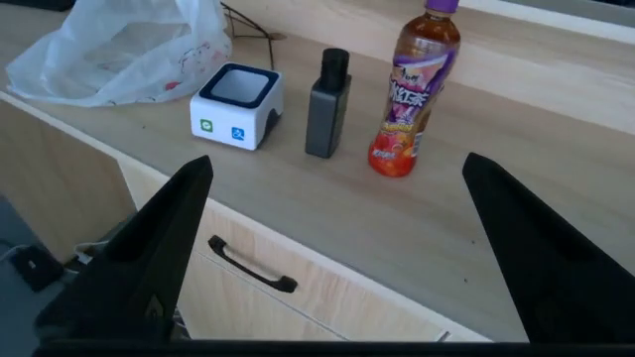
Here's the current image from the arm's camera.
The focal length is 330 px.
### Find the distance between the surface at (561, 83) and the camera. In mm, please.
540

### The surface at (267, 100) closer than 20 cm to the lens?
nope

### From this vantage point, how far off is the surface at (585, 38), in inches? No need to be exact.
19

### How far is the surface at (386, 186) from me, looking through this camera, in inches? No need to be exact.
16

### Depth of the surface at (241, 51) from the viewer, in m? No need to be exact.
0.67

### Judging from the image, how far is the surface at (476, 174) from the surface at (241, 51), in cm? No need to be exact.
65

